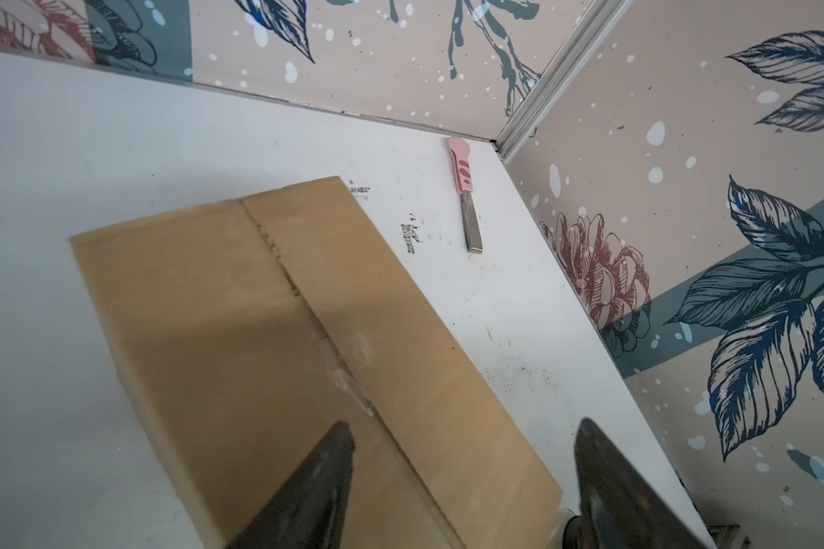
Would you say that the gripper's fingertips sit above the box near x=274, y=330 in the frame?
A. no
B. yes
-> A
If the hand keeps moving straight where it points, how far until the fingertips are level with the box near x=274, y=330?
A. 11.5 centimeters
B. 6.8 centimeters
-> B
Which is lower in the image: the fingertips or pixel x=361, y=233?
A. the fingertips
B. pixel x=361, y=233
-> A
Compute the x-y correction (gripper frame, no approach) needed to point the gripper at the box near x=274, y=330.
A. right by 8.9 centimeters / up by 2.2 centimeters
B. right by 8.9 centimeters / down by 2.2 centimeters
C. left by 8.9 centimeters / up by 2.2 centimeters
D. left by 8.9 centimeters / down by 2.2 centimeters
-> D
